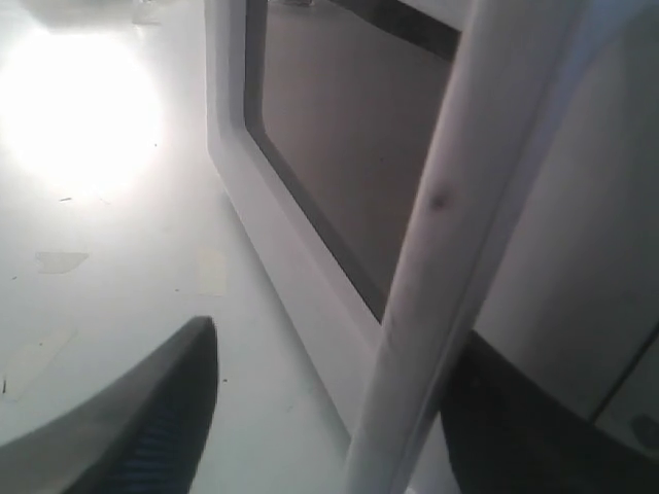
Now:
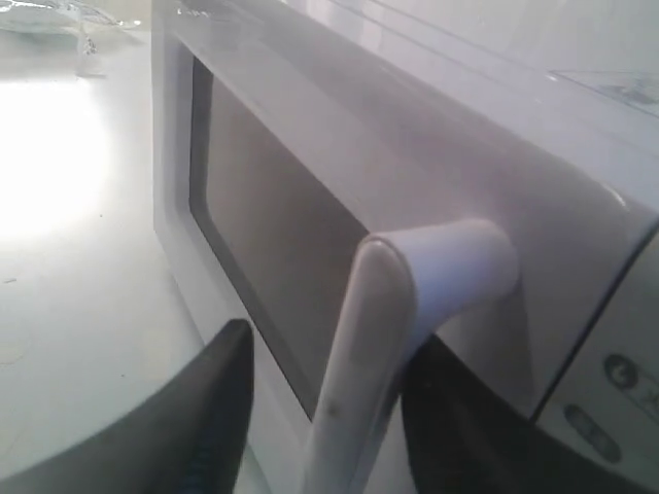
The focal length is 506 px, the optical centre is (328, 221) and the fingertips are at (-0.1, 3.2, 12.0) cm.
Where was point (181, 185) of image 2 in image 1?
[236, 96]
